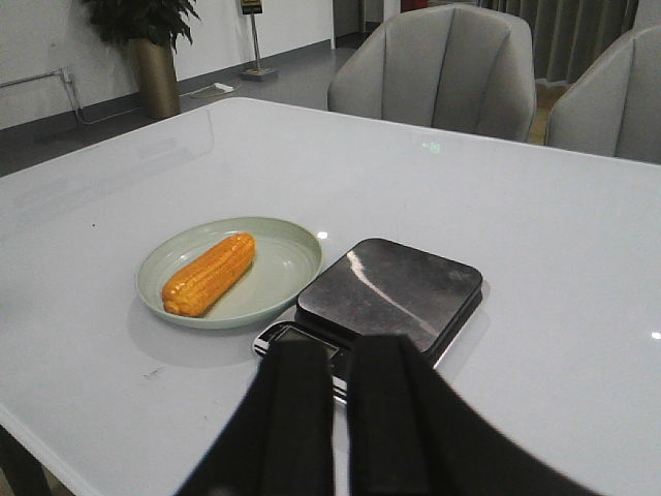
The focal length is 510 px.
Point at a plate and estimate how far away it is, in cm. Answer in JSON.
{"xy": [287, 257], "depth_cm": 58.3}
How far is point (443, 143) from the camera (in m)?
0.896
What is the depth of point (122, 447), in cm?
38.7
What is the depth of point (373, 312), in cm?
44.5
